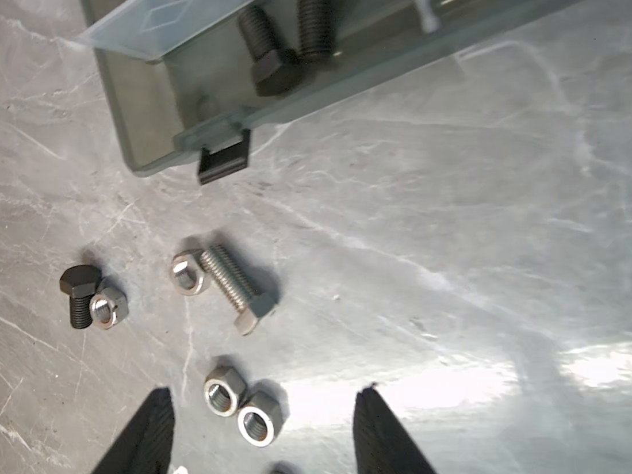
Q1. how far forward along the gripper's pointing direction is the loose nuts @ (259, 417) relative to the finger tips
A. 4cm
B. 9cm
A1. B.

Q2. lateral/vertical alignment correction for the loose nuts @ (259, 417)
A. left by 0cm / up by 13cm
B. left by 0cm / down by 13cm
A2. B.

